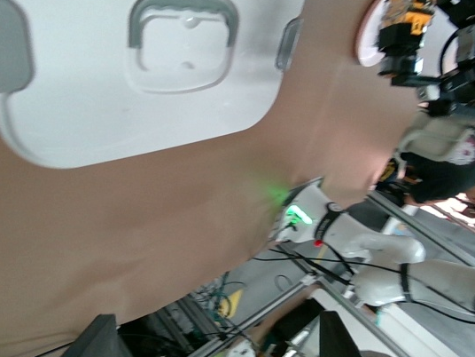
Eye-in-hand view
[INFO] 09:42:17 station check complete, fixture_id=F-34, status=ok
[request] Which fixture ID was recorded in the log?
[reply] The log recorded fixture ID F-34.
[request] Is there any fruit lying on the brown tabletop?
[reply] No, I don't see any fruit on the tabletop.
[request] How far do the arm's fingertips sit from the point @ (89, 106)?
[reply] Around 22.8 centimeters to the point @ (89, 106).
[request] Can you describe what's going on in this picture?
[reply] This is a tilted view over a smooth brown table in what looks like a robotics workspace. A white plastic item with grey parts lies on the table, and a white robot arm with a glowing green light stands at its edge. Cables, metal framing and other equipment fill the background.
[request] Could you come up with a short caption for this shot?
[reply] A white robot arm glows green beside a brown table holding a white and grey plastic item.
